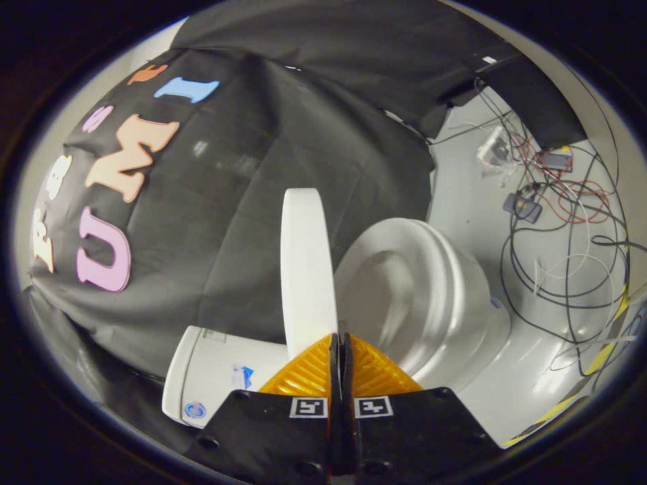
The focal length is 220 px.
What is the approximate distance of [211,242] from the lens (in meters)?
0.627

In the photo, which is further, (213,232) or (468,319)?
(213,232)

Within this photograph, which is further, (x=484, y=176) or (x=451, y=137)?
(x=451, y=137)

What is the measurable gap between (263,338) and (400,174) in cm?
85.3

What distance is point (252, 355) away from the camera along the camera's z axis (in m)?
0.433

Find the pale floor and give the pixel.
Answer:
[514,377]

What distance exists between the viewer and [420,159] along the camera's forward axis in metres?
0.835

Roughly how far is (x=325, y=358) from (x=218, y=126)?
0.823 meters

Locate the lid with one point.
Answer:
[306, 269]

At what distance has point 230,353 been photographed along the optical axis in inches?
16.16

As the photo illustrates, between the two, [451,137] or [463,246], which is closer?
[463,246]

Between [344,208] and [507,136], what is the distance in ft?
2.126

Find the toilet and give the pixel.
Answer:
(447, 303)

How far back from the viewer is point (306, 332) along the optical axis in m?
0.140

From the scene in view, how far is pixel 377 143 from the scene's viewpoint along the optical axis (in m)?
0.772

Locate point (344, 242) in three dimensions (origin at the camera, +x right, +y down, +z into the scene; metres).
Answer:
(0.069, -0.001, 0.740)

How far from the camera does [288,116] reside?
2.280 feet

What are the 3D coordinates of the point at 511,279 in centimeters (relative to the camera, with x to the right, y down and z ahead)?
(46.3, 10.1, 39.5)

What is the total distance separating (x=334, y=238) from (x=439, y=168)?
0.617m

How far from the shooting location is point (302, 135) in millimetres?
711
